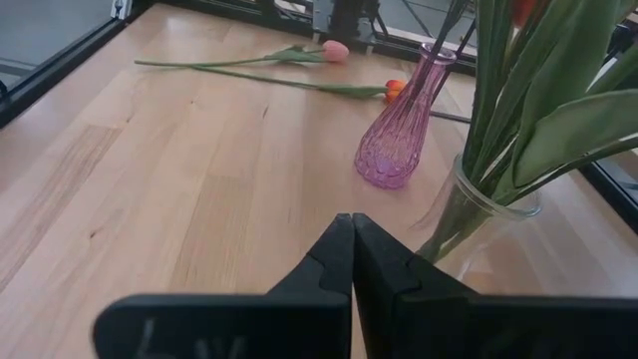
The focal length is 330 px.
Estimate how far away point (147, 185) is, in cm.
28.3
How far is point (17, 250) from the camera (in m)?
0.220
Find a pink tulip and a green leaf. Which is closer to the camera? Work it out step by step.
Pink tulip: pixel (335, 50), depth ≈ 54.2 cm
Green leaf: pixel (594, 121), depth ≈ 8.3 cm
Comparison: 8.3 < 54.2
Closer to the camera: green leaf
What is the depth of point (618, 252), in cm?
36.9
